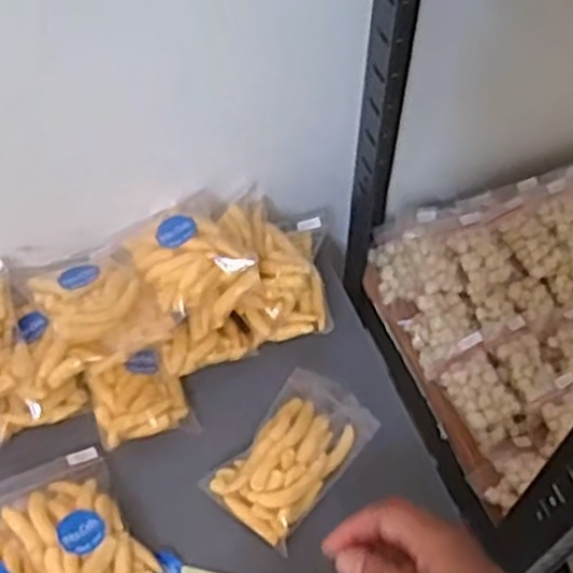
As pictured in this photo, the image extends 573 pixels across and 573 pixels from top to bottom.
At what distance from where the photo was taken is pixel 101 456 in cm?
57.4

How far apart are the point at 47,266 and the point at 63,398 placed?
101 mm

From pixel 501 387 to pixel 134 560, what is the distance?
28.6 centimetres

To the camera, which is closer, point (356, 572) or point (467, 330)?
point (356, 572)

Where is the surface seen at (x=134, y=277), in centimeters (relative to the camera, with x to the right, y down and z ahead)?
(-10.4, -0.6, 57.7)

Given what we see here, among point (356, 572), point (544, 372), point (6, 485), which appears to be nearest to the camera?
point (356, 572)

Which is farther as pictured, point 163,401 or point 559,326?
point 559,326

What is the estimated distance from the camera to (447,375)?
622 mm

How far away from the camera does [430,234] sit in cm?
66.6

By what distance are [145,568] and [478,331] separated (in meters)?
0.296

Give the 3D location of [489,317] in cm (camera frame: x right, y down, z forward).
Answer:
(16.0, 2.5, 64.5)

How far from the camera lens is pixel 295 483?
0.548 meters

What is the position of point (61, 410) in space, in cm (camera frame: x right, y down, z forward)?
(-15.7, 8.7, 59.1)

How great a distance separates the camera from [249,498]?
21.62 inches

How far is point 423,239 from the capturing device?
2.160 ft

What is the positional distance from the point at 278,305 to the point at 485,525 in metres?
0.228

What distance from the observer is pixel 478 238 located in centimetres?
65.9

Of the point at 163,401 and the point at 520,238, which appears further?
the point at 520,238

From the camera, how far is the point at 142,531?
1.850 ft

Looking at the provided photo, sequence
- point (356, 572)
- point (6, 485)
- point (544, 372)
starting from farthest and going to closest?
point (544, 372) > point (6, 485) > point (356, 572)

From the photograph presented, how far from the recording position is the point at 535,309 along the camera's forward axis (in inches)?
25.83

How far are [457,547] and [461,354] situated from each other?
0.205 metres

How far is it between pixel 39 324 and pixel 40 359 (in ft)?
0.094
